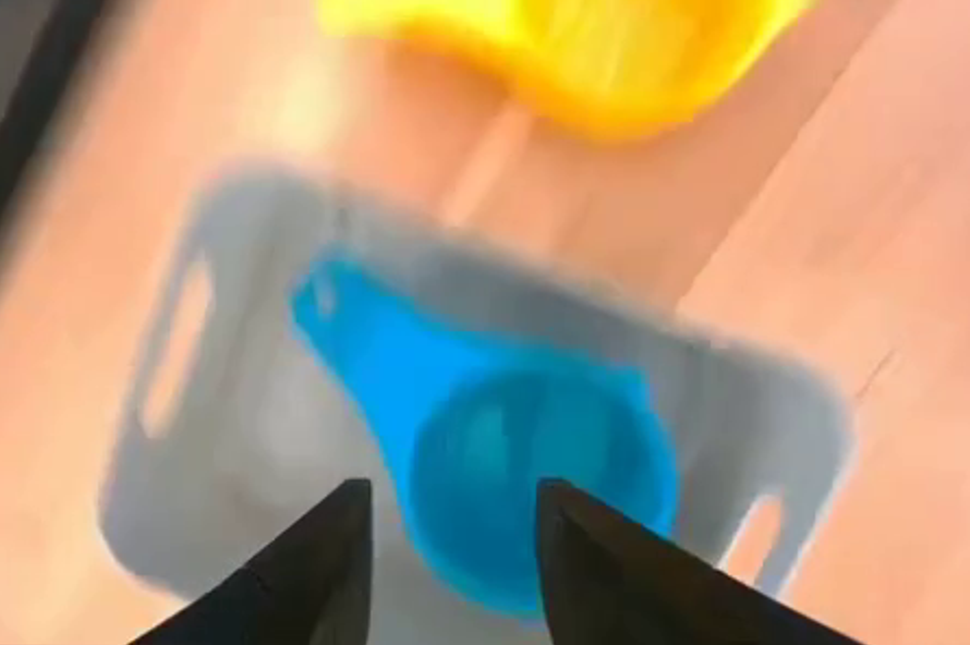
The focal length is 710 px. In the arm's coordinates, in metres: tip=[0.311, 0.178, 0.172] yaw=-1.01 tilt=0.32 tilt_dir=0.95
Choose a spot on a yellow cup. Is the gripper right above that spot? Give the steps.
Yellow cup: at (620, 55)
Where the gripper would land: (466, 421)
Gap right in the picture ≈ 0.047 m
Gap up in the picture ≈ 0.114 m
Picture right, in the arm's axes = (cos(yaw), sin(yaw)) = (cos(-1.01), sin(-1.01)) = (0.532, -0.847)
Picture up, in the arm's axes = (-sin(yaw), cos(yaw)) = (0.847, 0.532)
Move = gap right × picture right + gap up × picture up = 0.047 × (0.532, -0.847) + 0.114 × (0.847, 0.532) = (0.122, 0.021) m
Goal = tip + move = (0.311, 0.178) + (0.122, 0.021) = (0.433, 0.199) m
Length of the move = √(0.122² + 0.021²) = 0.124 m
Lined up (within 0.02 m)? 0.124 ≥ 0.02, so no
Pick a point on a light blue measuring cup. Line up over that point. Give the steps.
Light blue measuring cup: at (498, 415)
Where the gripper would land: (466, 421)
Gap right in the picture ≈ 0.010 m
Gap up in the picture ≈ 0.002 m
Picture right, in the arm's axes = (cos(yaw), sin(yaw)) = (cos(-1.01), sin(-1.01)) = (0.532, -0.847)
Picture up, in the arm's axes = (-sin(yaw), cos(yaw)) = (0.847, 0.532)
Move = gap right × picture right + gap up × picture up = 0.010 × (0.532, -0.847) + 0.002 × (0.847, 0.532) = (0.007, -0.007) m
Goal = tip + move = (0.311, 0.178) + (0.007, -0.007) = (0.318, 0.171) m
Length of the move = √(0.007² + (-0.007)²) = 0.010 m
Lined up to begin with (within 0.02 m)? 0.010 < 0.02, so yes
